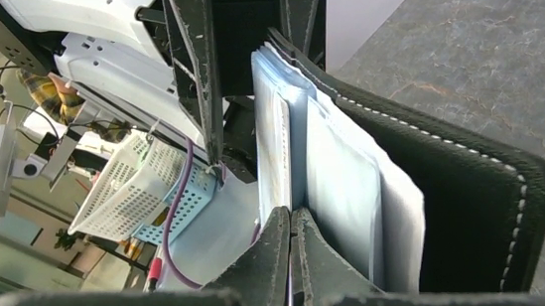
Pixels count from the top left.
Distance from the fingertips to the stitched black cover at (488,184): 3.2 in.
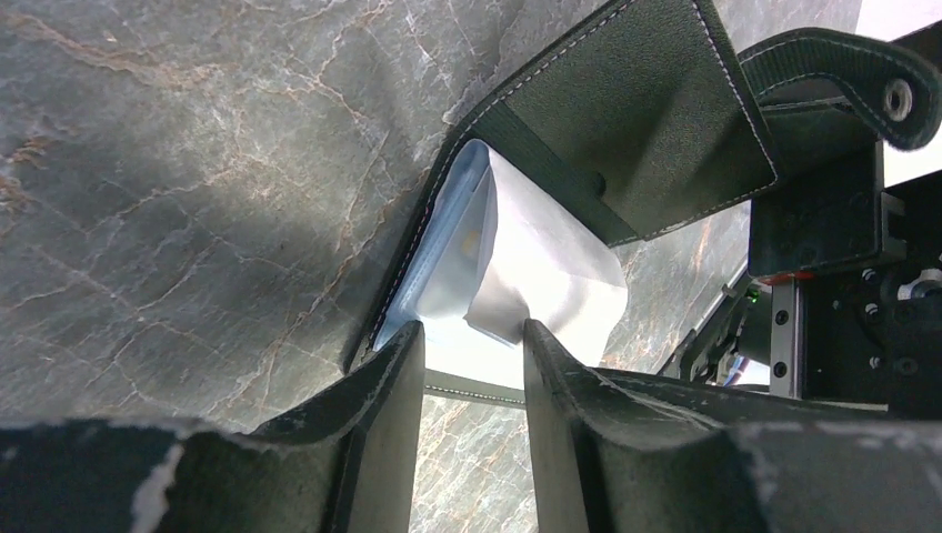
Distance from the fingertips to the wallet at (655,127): 3.4 in.
